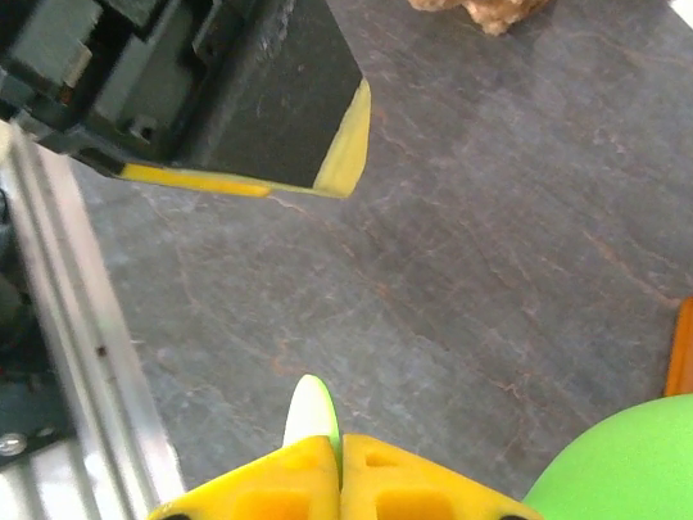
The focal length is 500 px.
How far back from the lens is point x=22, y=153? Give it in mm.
Maybe 412 mm.
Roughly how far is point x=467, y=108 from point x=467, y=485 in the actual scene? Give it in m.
Close to 0.476 m.
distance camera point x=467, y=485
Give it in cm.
About 7.1 cm from the camera.
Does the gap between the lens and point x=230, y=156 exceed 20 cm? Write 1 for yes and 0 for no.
0
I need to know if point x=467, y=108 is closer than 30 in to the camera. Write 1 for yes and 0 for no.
1
